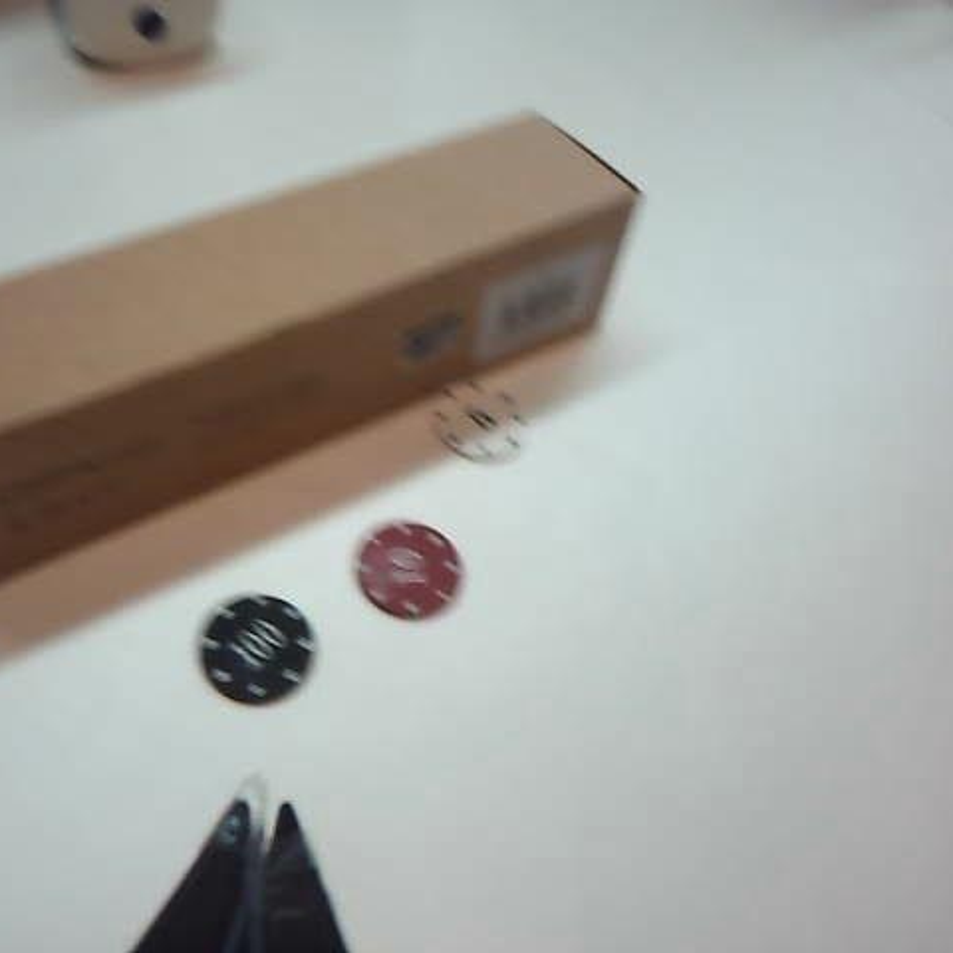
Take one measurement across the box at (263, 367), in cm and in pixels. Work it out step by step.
True size ≈ 8.8 cm
Opposite edges: (201, 220), (298, 447)
Apparent size = sqrt((298 - 201)^2 + (447 - 220)^2) = 247 px
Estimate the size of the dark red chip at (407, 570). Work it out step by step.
True size ≈ 3.7 cm
Opposite edges: (358, 570), (461, 570)
Apparent size = 461 - 358 = 103 px
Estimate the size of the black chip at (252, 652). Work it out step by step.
True size ≈ 3.6 cm
Opposite edges: (208, 674), (307, 625)
Apparent size = sqrt((307 - 208)^2 + (674 - 625)^2) = 110 px
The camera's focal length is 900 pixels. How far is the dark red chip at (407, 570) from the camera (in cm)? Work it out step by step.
Distance from the camera = focal length * true size / apparent size = 900 * 3.7 / 103 = 32.3 cm
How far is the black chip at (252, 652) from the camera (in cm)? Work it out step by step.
Distance from the camera = focal length * true size / apparent size = 900 * 3.6 / 110 = 29.5 cm
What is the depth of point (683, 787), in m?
0.280
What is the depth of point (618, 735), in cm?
28.9
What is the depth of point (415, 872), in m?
0.261
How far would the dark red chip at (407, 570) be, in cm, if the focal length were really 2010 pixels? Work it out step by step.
Distance from the camera = focal length * true size / apparent size = 2010 * 3.7 / 103 = 72.2 cm
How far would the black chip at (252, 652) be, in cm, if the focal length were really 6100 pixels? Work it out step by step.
Distance from the camera = focal length * true size / apparent size = 6100 * 3.6 / 110 = 199.6 cm
